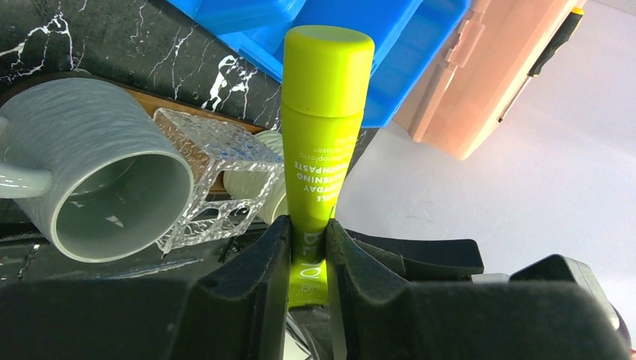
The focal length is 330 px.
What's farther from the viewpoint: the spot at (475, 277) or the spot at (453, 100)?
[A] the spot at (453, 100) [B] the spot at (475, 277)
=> [A] the spot at (453, 100)
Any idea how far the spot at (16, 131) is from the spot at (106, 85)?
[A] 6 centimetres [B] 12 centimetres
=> [A] 6 centimetres
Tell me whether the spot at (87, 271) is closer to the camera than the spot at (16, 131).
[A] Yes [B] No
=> [B] No
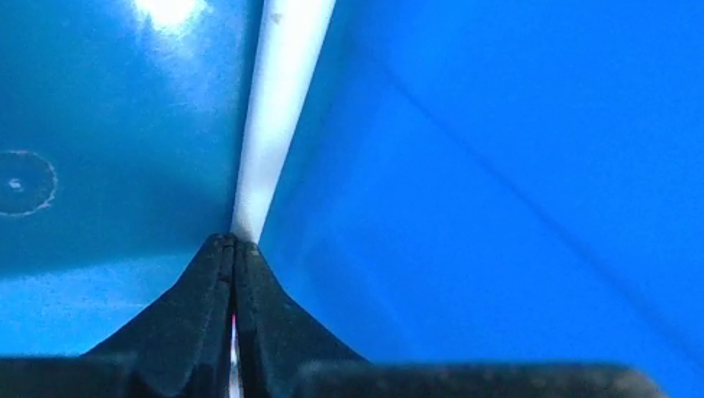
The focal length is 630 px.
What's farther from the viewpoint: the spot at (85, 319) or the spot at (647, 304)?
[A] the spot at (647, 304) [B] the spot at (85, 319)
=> [B] the spot at (85, 319)
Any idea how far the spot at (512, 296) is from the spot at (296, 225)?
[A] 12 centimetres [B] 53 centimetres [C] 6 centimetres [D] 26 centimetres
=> [C] 6 centimetres
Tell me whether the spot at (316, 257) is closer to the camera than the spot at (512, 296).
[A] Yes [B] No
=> [B] No
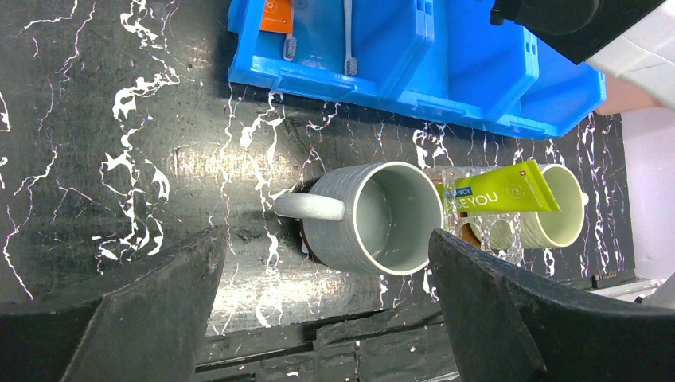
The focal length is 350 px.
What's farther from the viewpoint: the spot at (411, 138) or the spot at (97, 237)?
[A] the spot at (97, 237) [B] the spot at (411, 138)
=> [B] the spot at (411, 138)
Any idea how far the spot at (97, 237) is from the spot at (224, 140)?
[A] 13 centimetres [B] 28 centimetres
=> [A] 13 centimetres
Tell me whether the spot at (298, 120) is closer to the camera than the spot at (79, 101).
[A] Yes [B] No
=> [B] No
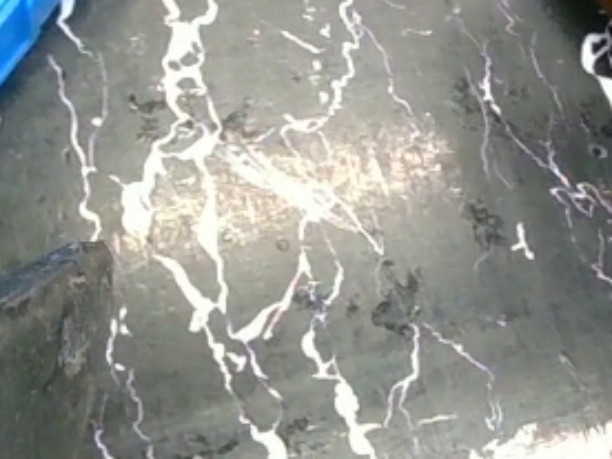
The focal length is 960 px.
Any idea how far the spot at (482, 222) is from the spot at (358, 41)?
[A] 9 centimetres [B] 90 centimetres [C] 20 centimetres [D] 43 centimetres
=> [A] 9 centimetres
